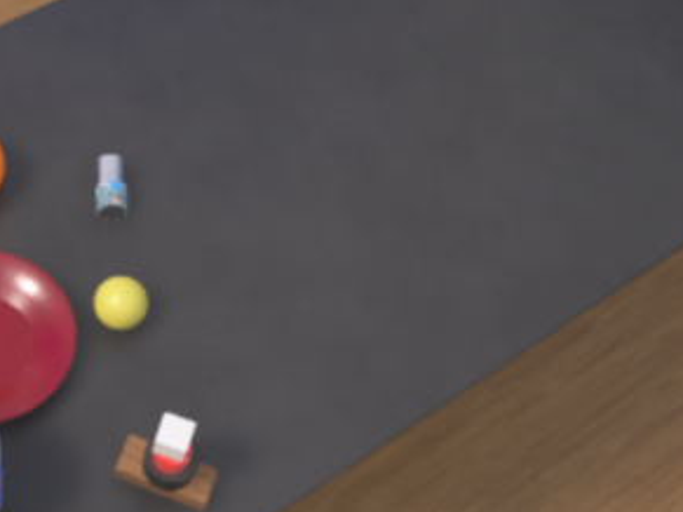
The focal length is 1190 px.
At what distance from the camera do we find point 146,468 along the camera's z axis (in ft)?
2.84

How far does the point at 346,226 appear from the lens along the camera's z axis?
1.05 meters

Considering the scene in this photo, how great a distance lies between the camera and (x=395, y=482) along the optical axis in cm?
172.7

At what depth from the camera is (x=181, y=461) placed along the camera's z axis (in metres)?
0.84
